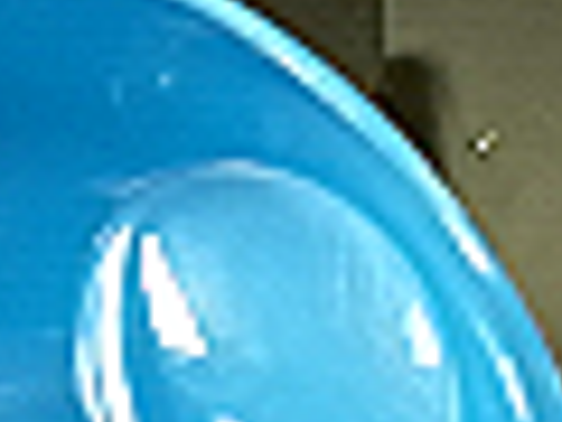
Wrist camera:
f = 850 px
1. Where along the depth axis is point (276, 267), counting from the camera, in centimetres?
I'd say 18.0cm.
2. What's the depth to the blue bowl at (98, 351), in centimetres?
I'd say 20.4cm.
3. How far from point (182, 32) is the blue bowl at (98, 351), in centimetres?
I get 9.0cm.
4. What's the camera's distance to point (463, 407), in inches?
About 6.2in.
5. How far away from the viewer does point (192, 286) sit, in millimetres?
Estimated at 192mm.
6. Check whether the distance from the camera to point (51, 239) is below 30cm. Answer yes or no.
Yes.
